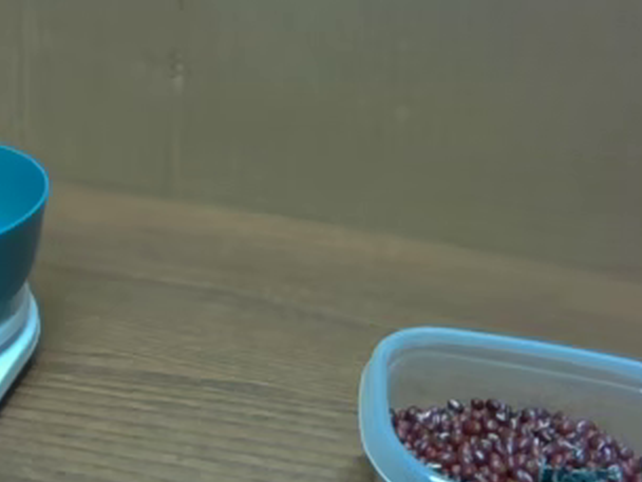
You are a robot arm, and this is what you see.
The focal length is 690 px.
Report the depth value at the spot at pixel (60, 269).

0.482 meters

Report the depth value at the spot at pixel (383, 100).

0.584 meters

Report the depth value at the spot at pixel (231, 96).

0.588 meters

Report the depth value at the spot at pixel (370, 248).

0.600 meters

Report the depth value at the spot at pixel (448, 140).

0.593 meters

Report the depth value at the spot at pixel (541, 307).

0.553 meters

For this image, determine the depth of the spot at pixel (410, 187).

0.611 meters

